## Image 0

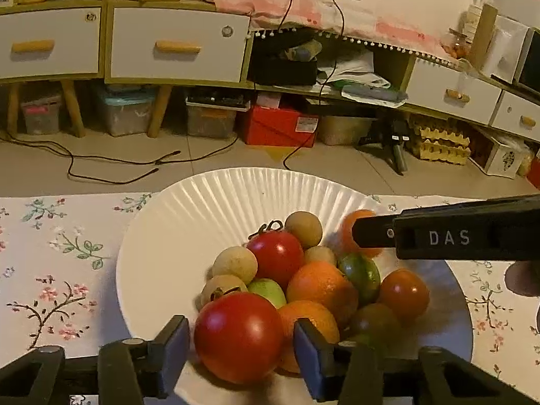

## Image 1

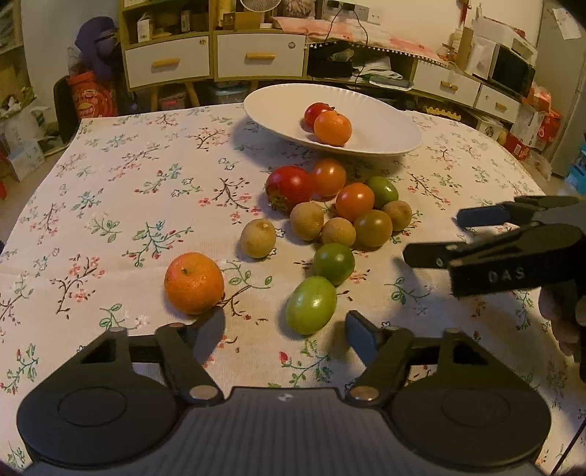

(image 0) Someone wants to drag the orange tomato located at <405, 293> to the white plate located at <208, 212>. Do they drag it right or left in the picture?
left

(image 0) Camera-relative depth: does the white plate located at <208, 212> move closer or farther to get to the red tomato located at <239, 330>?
closer

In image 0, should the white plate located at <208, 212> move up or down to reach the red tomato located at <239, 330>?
down

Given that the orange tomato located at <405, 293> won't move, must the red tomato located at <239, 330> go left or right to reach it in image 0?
right

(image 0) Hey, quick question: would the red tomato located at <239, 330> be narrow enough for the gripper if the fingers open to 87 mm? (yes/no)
yes

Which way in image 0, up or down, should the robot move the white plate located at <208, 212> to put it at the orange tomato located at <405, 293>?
down

